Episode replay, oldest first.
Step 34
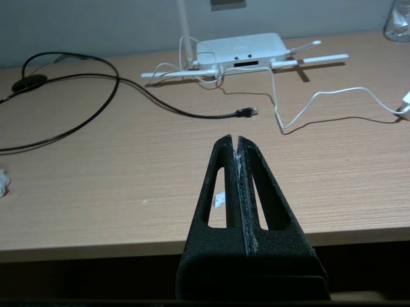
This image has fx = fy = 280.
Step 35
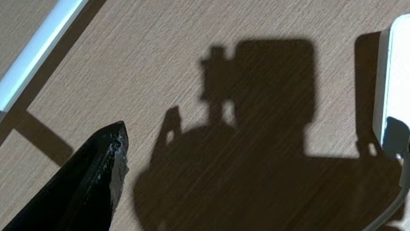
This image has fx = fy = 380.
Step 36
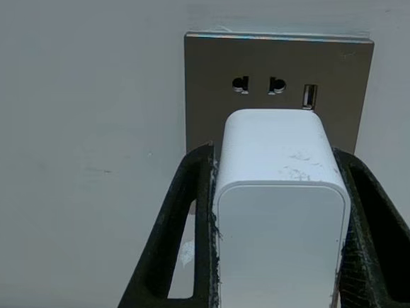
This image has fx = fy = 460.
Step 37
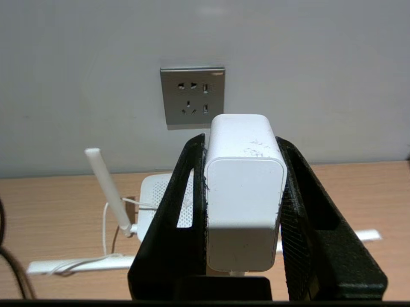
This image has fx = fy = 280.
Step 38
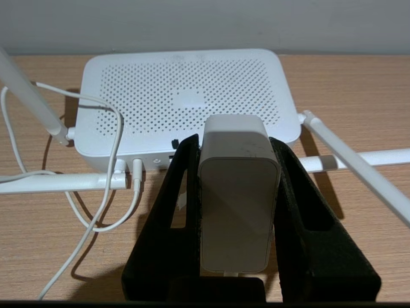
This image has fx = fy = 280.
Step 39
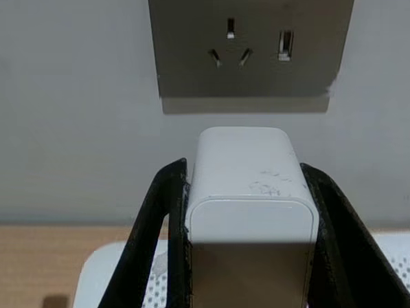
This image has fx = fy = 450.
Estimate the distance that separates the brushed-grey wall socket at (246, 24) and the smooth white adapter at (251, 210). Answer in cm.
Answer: 11.6
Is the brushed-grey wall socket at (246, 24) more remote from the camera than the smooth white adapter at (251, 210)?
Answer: yes
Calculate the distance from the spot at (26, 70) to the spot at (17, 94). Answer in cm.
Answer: 1.4
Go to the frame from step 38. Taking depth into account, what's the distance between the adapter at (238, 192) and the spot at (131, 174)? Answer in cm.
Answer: 17.2
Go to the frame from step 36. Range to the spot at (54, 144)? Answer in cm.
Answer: 22.6
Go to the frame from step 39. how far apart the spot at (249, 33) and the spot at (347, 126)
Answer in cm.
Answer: 7.2
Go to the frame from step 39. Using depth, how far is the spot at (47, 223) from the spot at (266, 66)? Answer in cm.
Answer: 16.4
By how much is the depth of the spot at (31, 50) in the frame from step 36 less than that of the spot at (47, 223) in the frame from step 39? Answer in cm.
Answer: 6.0
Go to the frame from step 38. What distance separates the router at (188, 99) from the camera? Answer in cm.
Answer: 24.1
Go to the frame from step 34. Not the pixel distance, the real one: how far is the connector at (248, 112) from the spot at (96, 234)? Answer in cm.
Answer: 31.0
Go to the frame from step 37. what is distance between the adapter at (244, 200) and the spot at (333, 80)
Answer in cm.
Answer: 35.9
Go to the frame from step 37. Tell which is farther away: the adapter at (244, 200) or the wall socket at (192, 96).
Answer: wall socket
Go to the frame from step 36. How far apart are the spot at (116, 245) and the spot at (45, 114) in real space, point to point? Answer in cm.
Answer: 7.9
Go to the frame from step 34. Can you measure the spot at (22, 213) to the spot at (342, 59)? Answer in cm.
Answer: 66.3
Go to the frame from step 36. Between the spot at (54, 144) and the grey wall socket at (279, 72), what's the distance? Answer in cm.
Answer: 11.2
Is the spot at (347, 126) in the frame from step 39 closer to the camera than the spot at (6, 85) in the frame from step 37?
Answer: yes
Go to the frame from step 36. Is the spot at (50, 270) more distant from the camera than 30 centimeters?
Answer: no
